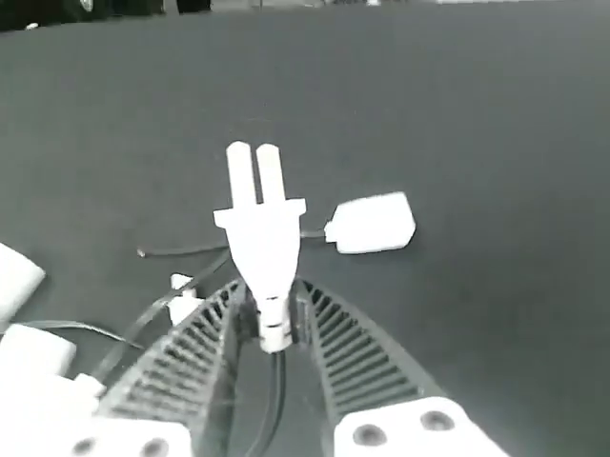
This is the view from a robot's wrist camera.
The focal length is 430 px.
Operator: I'm curious how long the socket at [372, 224] is. No need to be exact. Say it as you would aloud.
Robot: six centimetres
Operator: Hey, how wide's the socket at [372, 224]? No need to be exact. Say it as you would aloud.
Robot: four centimetres
Operator: Say which is more distant from the camera: the plug at [259, 224] or the socket at [372, 224].
Robot: the socket
